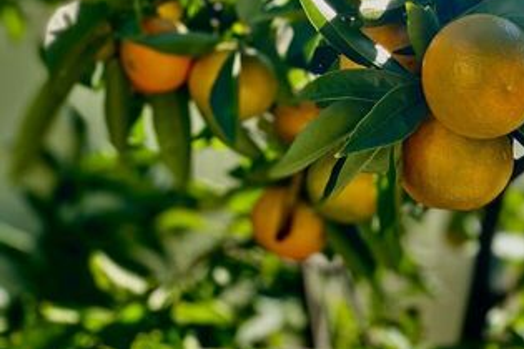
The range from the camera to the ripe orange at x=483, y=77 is 29.6 inches.
